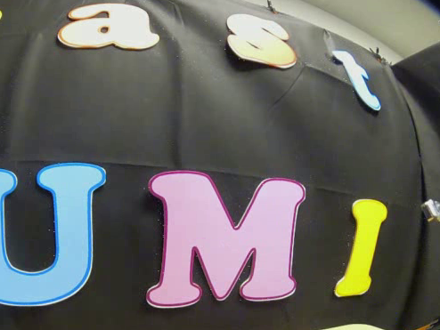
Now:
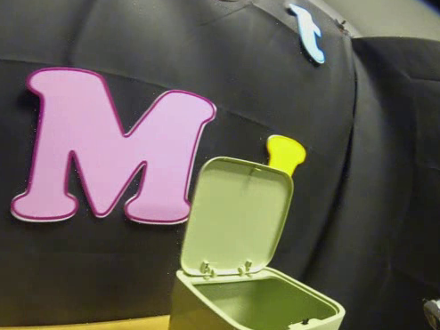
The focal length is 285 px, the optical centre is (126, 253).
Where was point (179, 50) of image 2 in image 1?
[265, 135]
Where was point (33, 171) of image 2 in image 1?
[163, 266]
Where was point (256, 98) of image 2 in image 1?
[336, 167]
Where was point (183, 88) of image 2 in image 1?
[276, 175]
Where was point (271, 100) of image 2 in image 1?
[347, 165]
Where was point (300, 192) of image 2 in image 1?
[387, 247]
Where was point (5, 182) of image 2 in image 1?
[137, 274]
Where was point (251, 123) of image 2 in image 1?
[336, 194]
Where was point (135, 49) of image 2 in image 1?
[229, 144]
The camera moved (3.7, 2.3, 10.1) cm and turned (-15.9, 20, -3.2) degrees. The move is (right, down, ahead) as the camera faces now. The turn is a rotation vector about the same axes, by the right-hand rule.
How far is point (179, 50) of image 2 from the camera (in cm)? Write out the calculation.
Same point in image 1: (265, 135)
Lens distortion: too large to triangulate
Depth by eye ≈ 42.3 cm
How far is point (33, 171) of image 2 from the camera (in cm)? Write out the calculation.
Same point in image 1: (163, 266)
Lens distortion: too large to triangulate
Depth by eye ≈ 44.2 cm
